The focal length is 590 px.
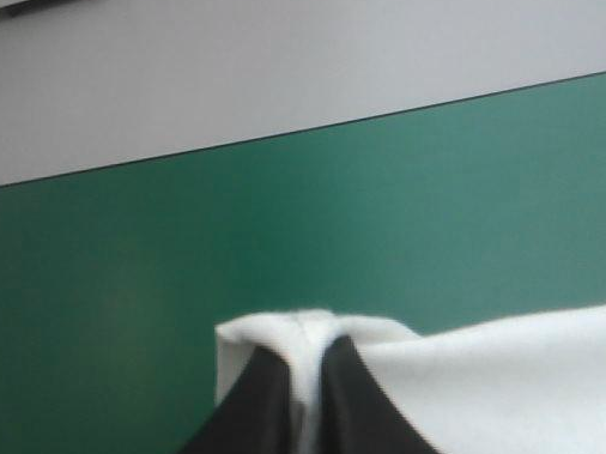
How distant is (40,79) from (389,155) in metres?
1.655

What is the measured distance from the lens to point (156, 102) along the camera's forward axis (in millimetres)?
1602

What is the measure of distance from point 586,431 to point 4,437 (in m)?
0.279

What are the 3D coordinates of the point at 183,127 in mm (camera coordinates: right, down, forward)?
(-308, -258, 1531)

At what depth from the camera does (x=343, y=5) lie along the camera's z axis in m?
1.642

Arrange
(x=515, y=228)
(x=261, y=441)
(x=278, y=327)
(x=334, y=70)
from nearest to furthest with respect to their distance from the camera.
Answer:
1. (x=261, y=441)
2. (x=278, y=327)
3. (x=515, y=228)
4. (x=334, y=70)

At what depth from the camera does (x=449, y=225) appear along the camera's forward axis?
1.090ft

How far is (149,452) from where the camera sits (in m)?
0.292

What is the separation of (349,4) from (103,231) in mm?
1435

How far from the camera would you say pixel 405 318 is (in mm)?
307

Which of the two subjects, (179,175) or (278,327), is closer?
(278,327)

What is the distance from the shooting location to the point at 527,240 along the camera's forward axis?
0.320 m

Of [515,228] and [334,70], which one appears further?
[334,70]

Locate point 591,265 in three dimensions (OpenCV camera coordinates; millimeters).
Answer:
(148, 20, 307)

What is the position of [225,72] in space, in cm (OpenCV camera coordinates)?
(-21.0, -42.1, 160.7)

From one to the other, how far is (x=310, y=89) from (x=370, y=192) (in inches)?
47.25

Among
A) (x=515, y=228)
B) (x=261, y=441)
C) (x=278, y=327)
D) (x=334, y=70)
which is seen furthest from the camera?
(x=334, y=70)

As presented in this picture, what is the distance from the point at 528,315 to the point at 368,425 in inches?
9.41

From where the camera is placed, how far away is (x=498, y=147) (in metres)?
0.355

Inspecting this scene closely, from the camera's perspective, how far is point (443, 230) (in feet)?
1.086

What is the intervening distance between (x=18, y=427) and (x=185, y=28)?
1.600 m

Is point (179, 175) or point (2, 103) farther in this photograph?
point (2, 103)

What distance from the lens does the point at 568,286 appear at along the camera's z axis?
303 mm
